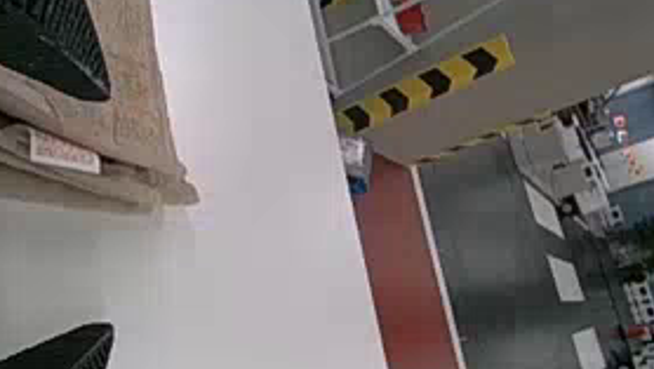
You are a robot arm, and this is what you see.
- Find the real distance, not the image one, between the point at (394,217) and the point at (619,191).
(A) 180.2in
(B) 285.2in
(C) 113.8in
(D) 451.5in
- D
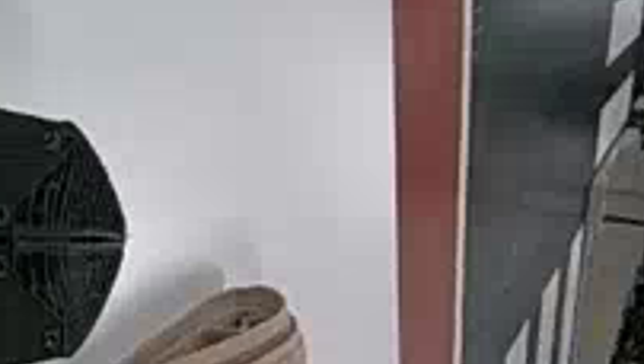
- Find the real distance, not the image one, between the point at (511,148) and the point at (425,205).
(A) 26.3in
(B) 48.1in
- B
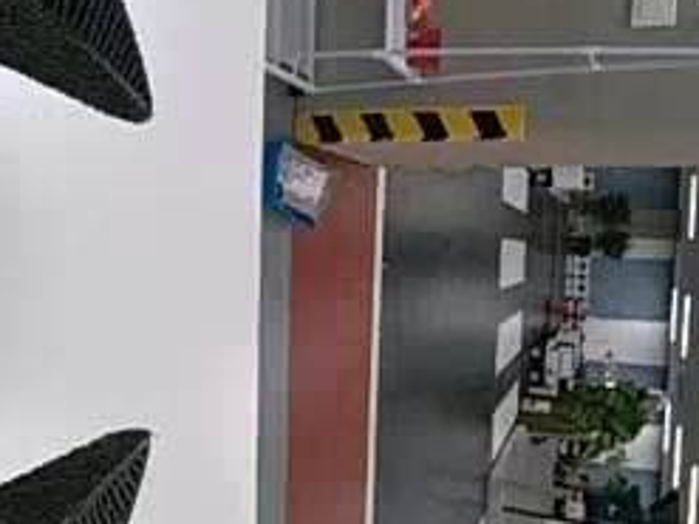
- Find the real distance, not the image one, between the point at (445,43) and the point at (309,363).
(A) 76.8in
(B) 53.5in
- B
